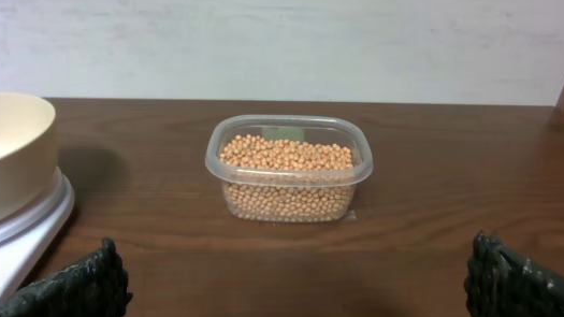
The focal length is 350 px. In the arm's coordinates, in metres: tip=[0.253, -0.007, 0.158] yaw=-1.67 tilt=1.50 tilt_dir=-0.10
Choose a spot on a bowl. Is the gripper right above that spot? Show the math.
Bowl: pixel (3, 142)
Spot straight below the gripper: below the picture
Gap right in the picture ≈ -0.289 m
Gap up in the picture ≈ 0.241 m
Picture right, in the arm's axes = (cos(yaw), sin(yaw)) = (cos(-1.67), sin(-1.67)) = (-0.099, -0.995)
Picture up, in the arm's axes = (-sin(yaw), cos(yaw)) = (0.995, -0.099)
Move = gap right × picture right + gap up × picture up = -0.289 × (-0.099, -0.995) + 0.241 × (0.995, -0.099) = (0.268, 0.264) m
New position = tip + move = (0.253, -0.007) + (0.268, 0.264) = (0.521, 0.257) m
Distance to move = √(0.268² + 0.264²) = 0.376 m
Lined up (within 0.02 m)? 0.376 ≥ 0.02, so no
